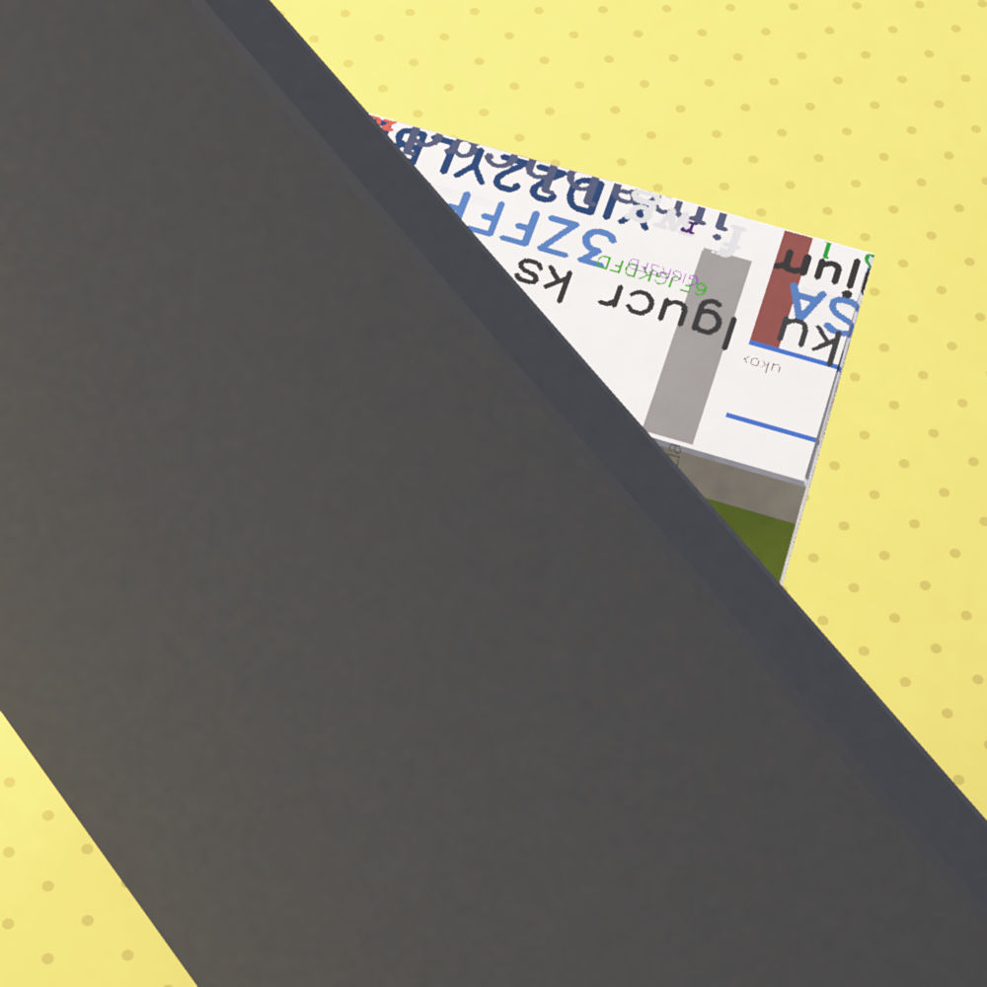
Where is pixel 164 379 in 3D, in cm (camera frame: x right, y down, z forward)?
(-4.8, -1.7, 44.5)

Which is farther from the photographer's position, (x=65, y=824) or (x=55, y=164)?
(x=65, y=824)

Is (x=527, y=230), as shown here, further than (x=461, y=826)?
Yes

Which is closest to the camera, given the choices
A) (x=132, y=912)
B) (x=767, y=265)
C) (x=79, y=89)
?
(x=79, y=89)

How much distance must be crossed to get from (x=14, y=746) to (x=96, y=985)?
2.76 inches

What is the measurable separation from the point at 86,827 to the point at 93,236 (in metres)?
0.233

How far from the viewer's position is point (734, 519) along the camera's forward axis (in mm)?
616

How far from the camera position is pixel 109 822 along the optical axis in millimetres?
624

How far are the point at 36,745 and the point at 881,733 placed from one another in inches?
14.18

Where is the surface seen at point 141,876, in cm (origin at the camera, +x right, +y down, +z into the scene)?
(-7.1, 7.8, 62.4)

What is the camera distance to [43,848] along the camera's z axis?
0.775 metres

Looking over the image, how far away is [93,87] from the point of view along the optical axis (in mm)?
408

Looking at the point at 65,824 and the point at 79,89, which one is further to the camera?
the point at 65,824

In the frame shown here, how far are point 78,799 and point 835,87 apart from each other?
390mm

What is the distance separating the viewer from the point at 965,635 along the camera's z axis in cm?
82.5

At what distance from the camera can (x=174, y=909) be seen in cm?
61.3

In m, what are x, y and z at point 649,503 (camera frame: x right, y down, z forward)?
(0.017, 0.001, 0.329)

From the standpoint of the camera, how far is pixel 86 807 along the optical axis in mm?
636

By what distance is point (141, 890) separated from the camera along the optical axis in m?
0.630

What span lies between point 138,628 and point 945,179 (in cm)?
44.3

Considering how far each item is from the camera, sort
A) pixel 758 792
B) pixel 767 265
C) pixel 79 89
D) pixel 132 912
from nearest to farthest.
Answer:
pixel 758 792 < pixel 79 89 < pixel 767 265 < pixel 132 912

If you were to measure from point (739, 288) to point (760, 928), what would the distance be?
284 mm

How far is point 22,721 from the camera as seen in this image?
0.648m
